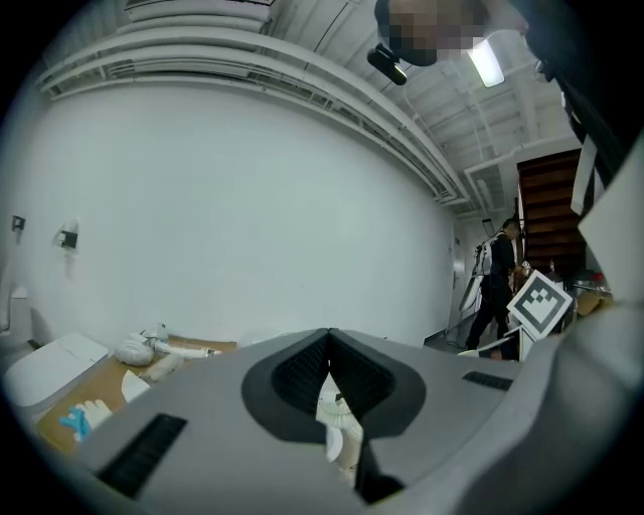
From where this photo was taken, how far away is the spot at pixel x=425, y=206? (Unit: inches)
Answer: Estimated at 76.5in.
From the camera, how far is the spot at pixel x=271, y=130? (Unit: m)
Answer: Depth: 0.954m.
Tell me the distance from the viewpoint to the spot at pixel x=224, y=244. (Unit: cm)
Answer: Estimated at 79.9cm.
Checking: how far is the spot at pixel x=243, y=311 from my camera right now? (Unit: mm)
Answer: It's roughly 821mm from the lens.
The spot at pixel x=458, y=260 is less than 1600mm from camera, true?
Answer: nope
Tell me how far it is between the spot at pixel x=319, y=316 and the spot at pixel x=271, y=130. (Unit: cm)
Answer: approx 147.8cm
